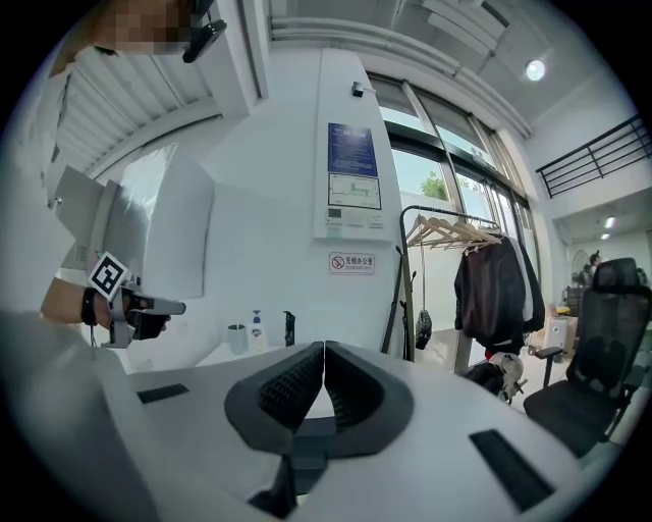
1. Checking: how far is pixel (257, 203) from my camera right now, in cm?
approximately 77.3 cm
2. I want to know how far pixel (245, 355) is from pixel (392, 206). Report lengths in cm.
approximately 106.6 cm
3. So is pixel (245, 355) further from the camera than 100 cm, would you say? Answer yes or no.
no
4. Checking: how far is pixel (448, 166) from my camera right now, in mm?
approximately 1263 mm
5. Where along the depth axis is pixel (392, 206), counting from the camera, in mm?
approximately 810 mm
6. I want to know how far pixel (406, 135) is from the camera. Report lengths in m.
approximately 1.207 m
